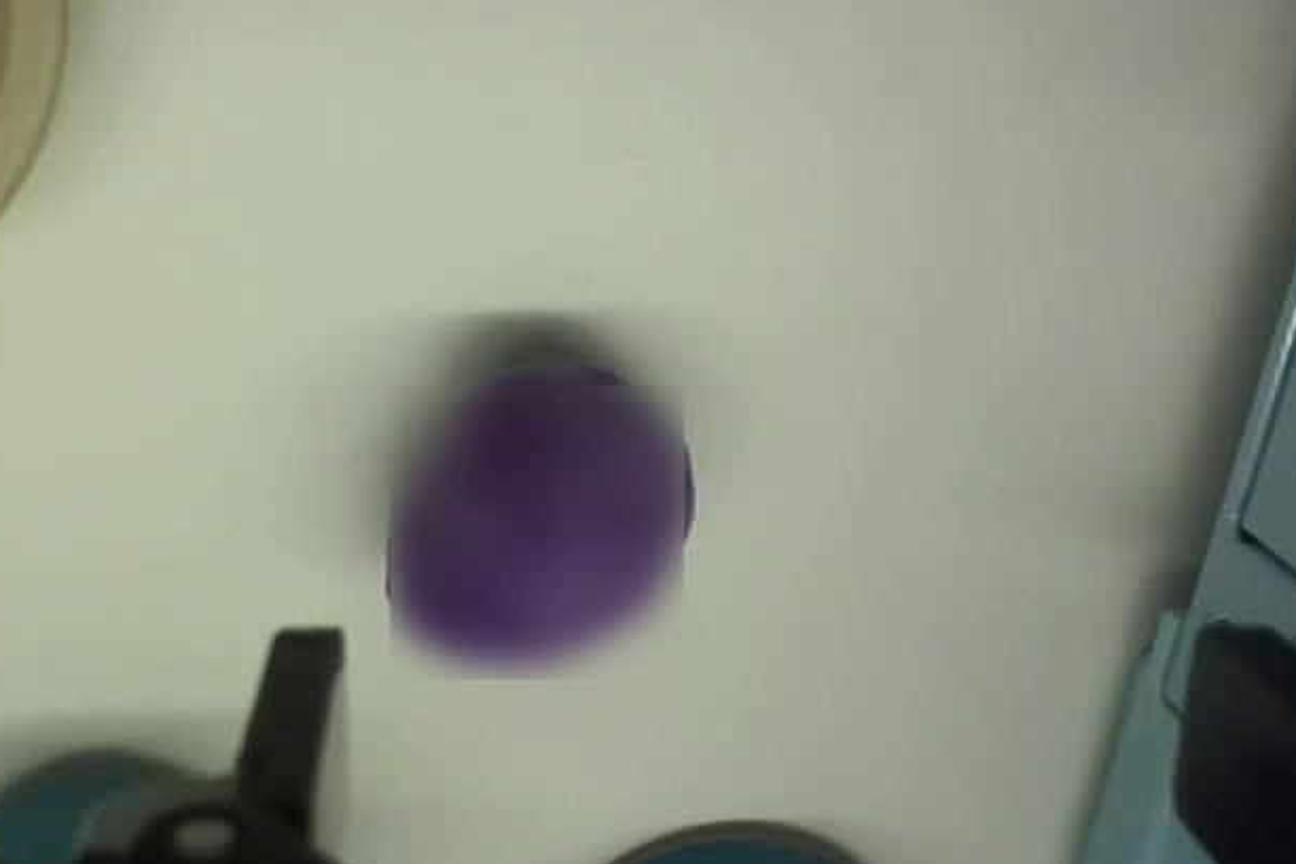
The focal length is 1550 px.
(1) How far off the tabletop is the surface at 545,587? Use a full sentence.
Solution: The surface at 545,587 is 7.2 centimetres above the tabletop.
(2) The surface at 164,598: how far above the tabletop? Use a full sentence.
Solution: The surface at 164,598 is 0.0 centimetres above the tabletop.
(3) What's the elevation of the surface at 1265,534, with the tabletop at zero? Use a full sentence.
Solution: Relative to the tabletop, the height of the surface at 1265,534 is 4.9 centimetres.
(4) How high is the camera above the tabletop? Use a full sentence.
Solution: The camera is 39.3 centimetres above the tabletop.
